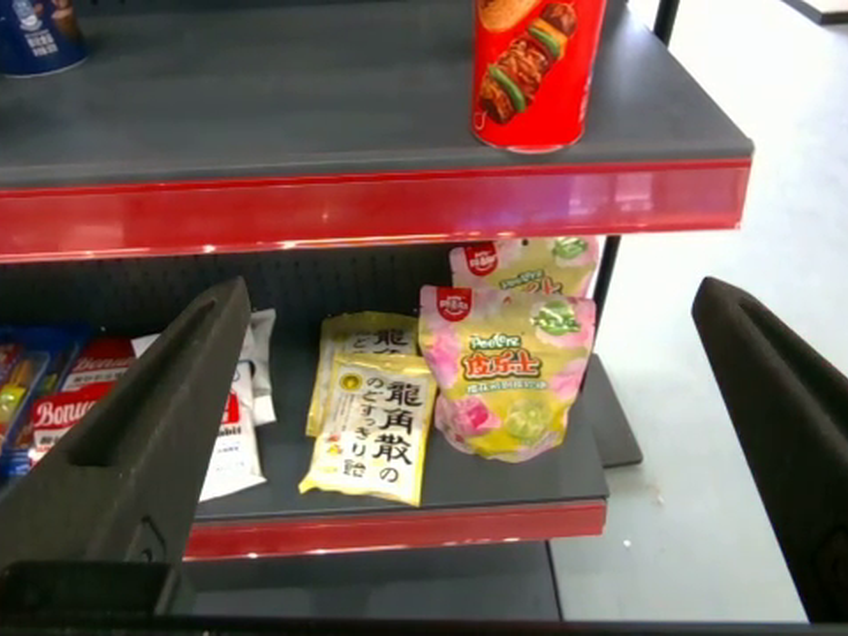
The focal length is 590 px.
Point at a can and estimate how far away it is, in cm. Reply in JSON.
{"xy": [537, 34], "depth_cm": 27.6}
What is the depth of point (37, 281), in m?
0.760
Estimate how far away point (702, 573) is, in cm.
111.2
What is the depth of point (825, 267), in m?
1.754
